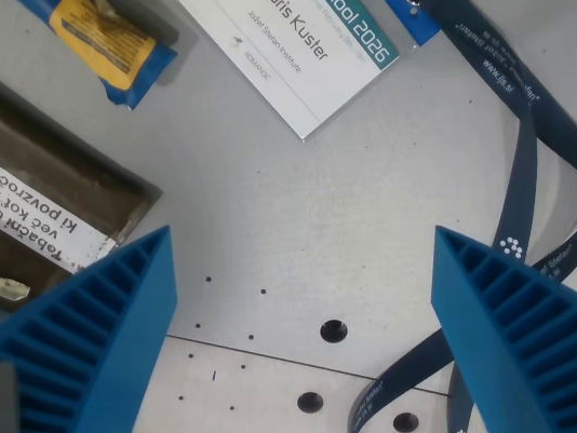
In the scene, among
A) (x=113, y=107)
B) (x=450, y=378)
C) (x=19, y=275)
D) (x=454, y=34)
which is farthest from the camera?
(x=450, y=378)

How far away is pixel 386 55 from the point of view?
1.178 feet

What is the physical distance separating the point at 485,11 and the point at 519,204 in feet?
0.37

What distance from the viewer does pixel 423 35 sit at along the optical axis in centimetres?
35.3

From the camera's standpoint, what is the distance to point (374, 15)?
13.90 inches

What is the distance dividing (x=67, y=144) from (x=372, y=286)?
8.00 inches

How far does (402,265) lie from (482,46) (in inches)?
5.44

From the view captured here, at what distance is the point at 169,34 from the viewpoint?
0.36 m

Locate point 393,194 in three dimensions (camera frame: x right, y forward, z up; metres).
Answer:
(0.063, 0.391, 0.013)

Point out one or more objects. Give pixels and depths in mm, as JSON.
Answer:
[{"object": "white name badge", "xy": [293, 42], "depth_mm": 358}, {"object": "dark tobacco pack", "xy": [34, 184], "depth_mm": 388}, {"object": "dark blue lanyard", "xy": [522, 175], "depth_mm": 376}, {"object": "blue bag", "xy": [88, 27], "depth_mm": 327}, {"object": "grey table", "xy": [283, 216], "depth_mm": 399}]

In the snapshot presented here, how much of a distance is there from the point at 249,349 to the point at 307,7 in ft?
0.73

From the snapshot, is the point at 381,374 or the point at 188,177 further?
the point at 381,374

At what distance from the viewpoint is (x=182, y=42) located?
1.180ft

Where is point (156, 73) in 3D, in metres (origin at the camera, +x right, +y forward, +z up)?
(-0.069, 0.345, 0.074)

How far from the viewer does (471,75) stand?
0.36 meters

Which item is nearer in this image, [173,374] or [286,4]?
[286,4]

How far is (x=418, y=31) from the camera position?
353 millimetres

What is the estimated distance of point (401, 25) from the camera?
35.4 cm
